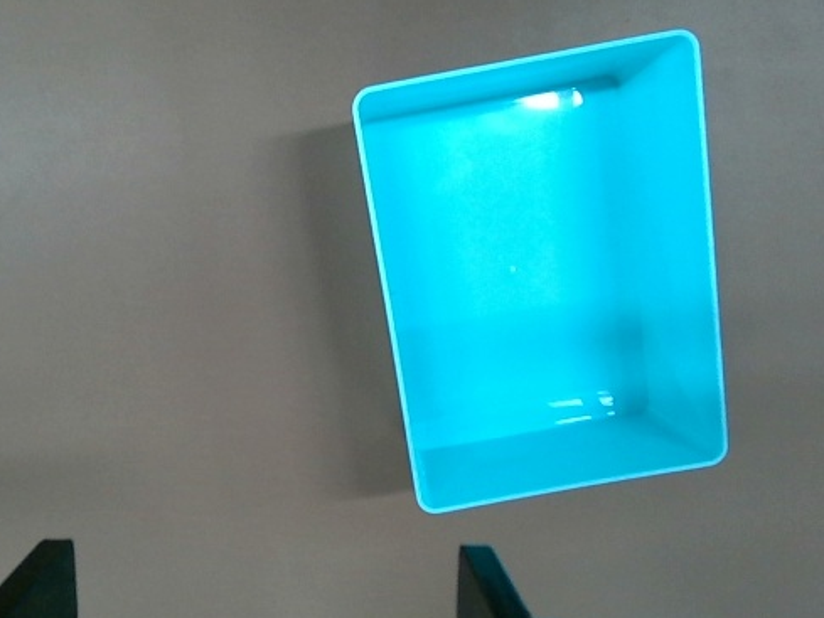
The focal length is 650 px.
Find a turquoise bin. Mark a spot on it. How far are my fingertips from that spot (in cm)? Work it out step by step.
Where the fingertips would meet: at (272, 556), depth ≈ 16.4 cm
Turquoise bin: at (538, 186), depth ≈ 55.8 cm
Ahead = object depth - fingertip depth = 55.8 - 16.4 = 39.4 cm
Right of the fingertips ≈ 20.2 cm
Down from the fingertips ≈ -17.4 cm
Straight-line distance = sqrt(ahead^2 + right^2 + down^2) = sqrt(39.4^2 + 20.2^2 + (-17.4)^2) = 47.6 cm
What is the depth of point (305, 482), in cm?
60.6
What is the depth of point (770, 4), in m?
0.533
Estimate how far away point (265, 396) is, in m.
0.592
